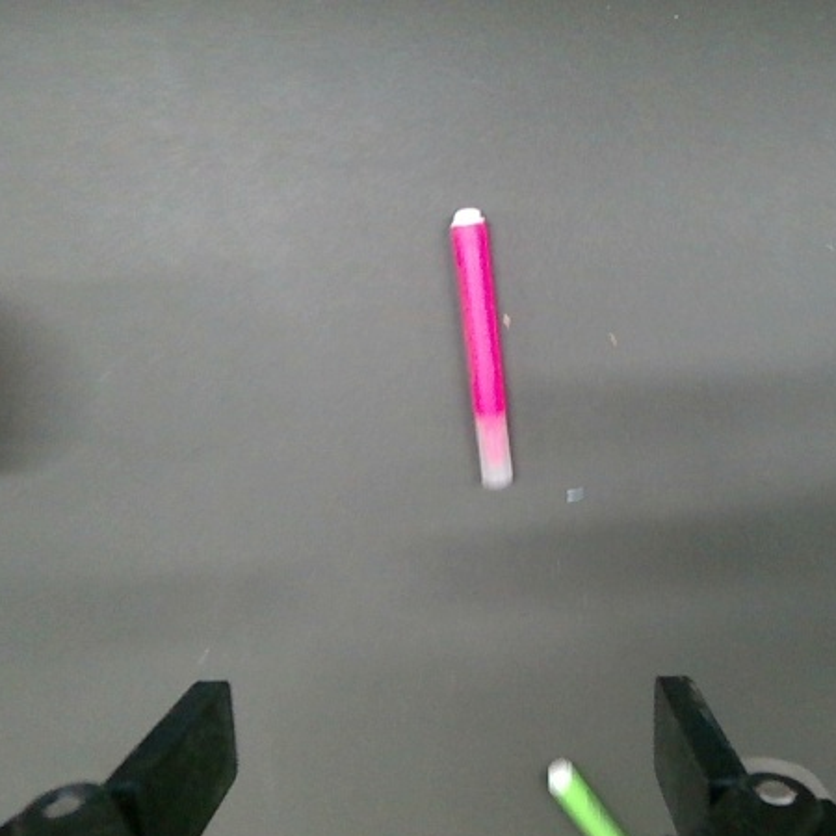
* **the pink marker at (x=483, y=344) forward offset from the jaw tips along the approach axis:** 19.4 cm
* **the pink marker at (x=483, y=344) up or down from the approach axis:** up
